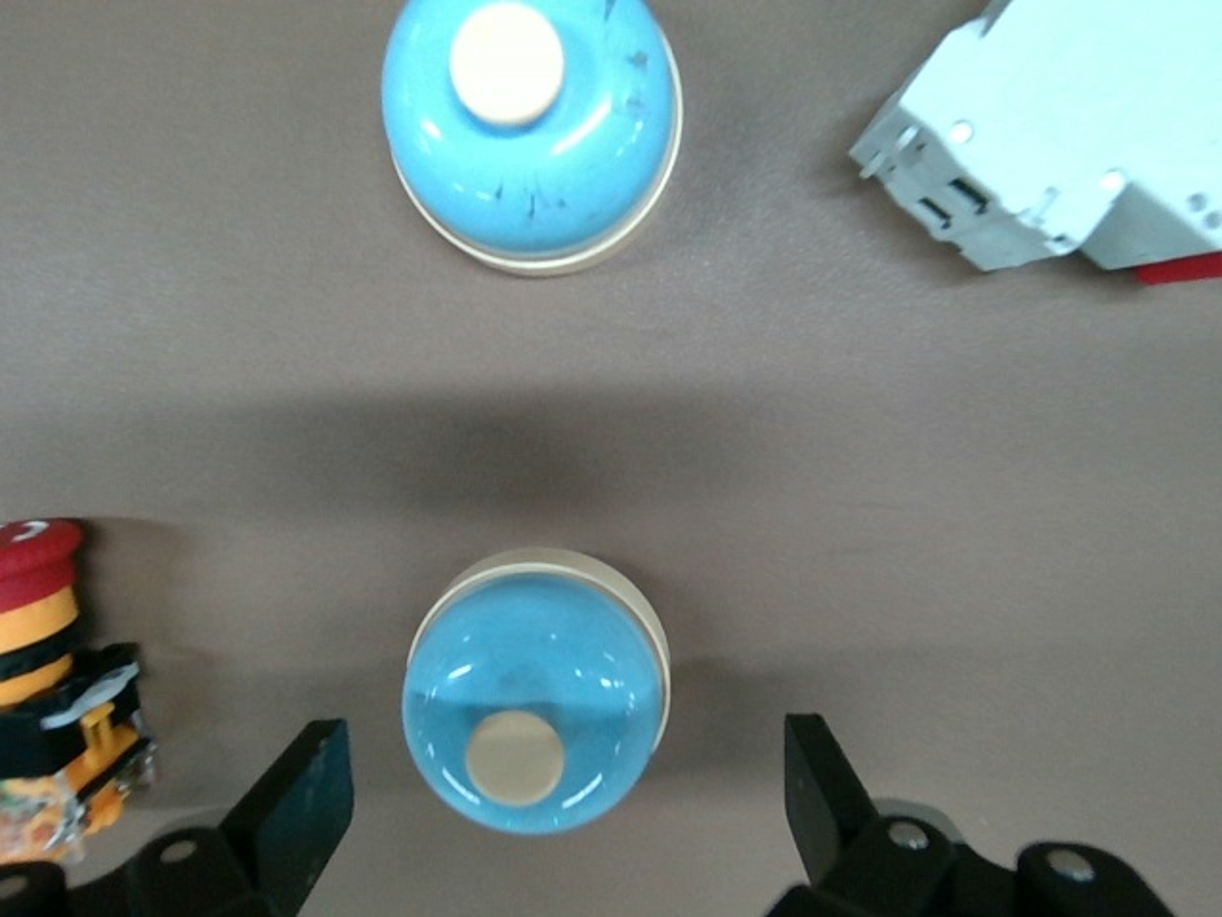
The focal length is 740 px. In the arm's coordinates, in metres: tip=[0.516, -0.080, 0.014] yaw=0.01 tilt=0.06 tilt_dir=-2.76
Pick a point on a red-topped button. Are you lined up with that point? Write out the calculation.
Red-topped button: pixel (35, 549)
Spot straight below the gripper: (566, 730)
Offset right in the image ≈ -0.120 m
Offset up in the image ≈ 0.041 m
Image right, in the arm's axes = (cos(yaw), sin(yaw)) = (cos(0.01), sin(0.01)) = (1.000, 0.010)
Image up, in the arm's axes = (-sin(yaw), cos(yaw)) = (-0.010, 1.000)
Move = offset right × image right + offset up × image up = -0.120 × (1.000, 0.010) + 0.041 × (-0.010, 1.000) = (-0.120, 0.040) m
New position = tip + move = (0.516, -0.080) + (-0.120, 0.040) = (0.396, -0.040) m
Length of the move = √((-0.120)² + 0.040²) = 0.126 m
Lined up (within 0.02 m)? 0.126 ≥ 0.02, so no
